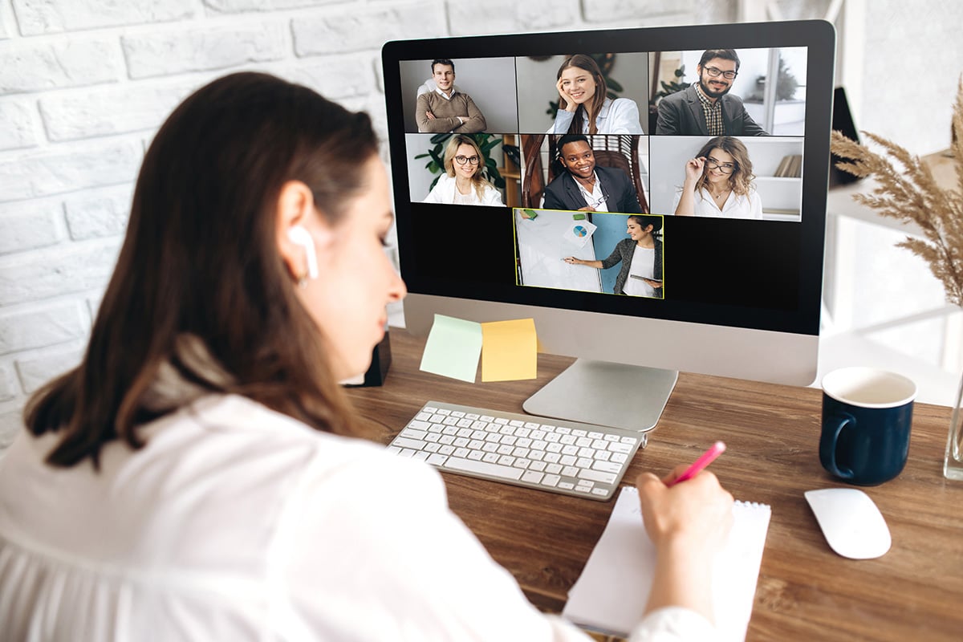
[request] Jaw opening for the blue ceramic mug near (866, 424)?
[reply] approximately 0.3 feet
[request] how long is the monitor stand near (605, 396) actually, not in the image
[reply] approximately 0.6 feet
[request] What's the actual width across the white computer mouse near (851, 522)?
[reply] approximately 0.2 feet
